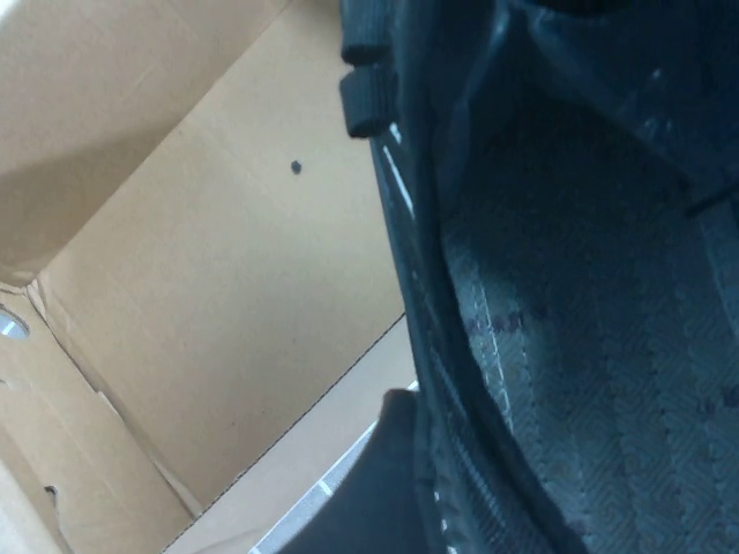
Q: Let me know the depth of the surface at (259, 118).
A: 0.400 m
Q: please estimate depth for the surface at (163, 236)
A: 0.404 m
Q: If I'm looking through this camera, how far away is the surface at (383, 268)?
A: 0.365 m
Q: Estimate the true distance between the surface at (322, 312) and the surface at (158, 491).
A: 0.123 m
Q: How far away does the surface at (322, 312) sit from the point where this was shot?
A: 0.370 m
